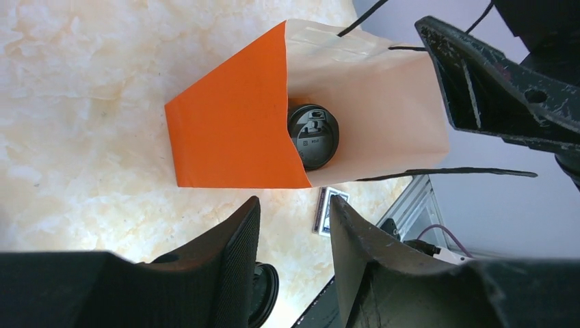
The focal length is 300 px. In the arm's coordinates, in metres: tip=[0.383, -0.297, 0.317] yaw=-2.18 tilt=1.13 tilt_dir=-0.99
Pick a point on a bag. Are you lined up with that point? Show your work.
Bag: pixel (371, 82)
Going straight down, the gripper lands at: (152, 200)
Offset right in the picture ≈ 0.204 m
Offset up in the picture ≈ 0.150 m
Picture right, in the arm's axes = (cos(yaw), sin(yaw)) = (cos(-2.18), sin(-2.18)) = (-0.572, -0.820)
Picture up, in the arm's axes = (-sin(yaw), cos(yaw)) = (0.820, -0.572)
Move = offset right × picture right + offset up × picture up = 0.204 × (-0.572, -0.820) + 0.150 × (0.820, -0.572) = (0.006, -0.253) m
Goal = tip + move = (0.383, -0.297) + (0.006, -0.253) = (0.389, -0.550) m
Distance to move = √(0.006² + (-0.253)²) = 0.253 m
Lined up (within 0.02 m)? 0.253 ≥ 0.02, so no
